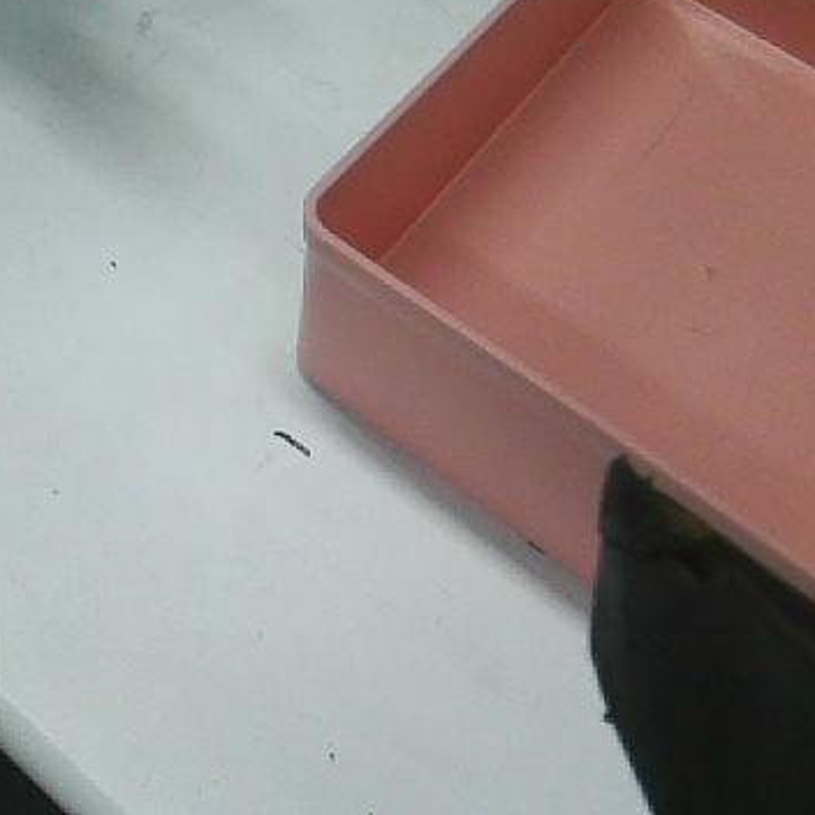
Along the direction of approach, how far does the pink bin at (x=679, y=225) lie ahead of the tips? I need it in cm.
37.5 cm
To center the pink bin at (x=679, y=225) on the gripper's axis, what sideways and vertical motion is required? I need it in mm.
176 mm right, 83 mm down
